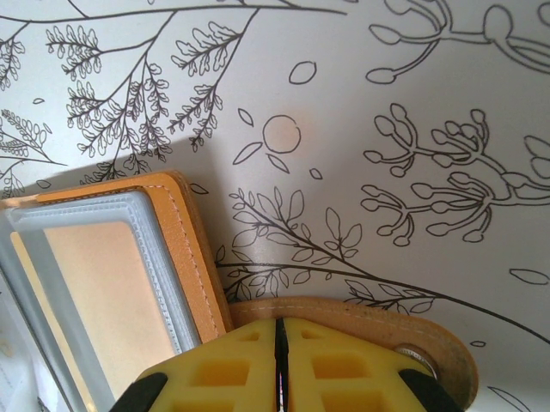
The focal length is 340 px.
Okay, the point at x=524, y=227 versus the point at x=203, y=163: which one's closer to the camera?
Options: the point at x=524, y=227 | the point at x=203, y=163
the point at x=524, y=227
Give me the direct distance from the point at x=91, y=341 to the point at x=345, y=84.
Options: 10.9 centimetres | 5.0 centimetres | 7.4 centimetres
10.9 centimetres
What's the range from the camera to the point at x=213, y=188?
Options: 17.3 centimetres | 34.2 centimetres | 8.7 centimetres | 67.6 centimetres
8.7 centimetres
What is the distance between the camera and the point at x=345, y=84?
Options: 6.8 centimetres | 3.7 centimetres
6.8 centimetres
